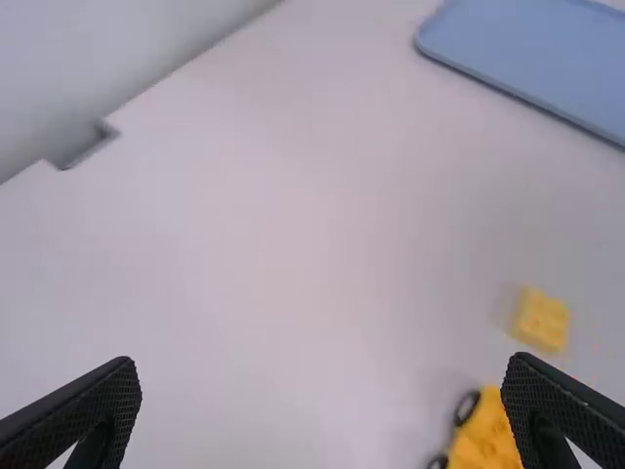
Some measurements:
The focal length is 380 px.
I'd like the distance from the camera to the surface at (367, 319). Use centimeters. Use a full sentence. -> The surface at (367, 319) is at a depth of 29.5 centimeters.
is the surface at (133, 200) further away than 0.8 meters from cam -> nope
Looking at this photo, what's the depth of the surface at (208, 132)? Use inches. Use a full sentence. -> The distance from the camera to the surface at (208, 132) is 15.1 inches.
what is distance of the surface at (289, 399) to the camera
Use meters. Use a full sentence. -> From the viewpoint of this photo, the surface at (289, 399) is 0.262 meters away.
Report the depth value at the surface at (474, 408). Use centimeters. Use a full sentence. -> The depth of the surface at (474, 408) is 24.9 centimeters.
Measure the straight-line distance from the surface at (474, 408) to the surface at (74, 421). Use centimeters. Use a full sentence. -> The surface at (474, 408) and the surface at (74, 421) sit about 24.4 centimeters from each other.
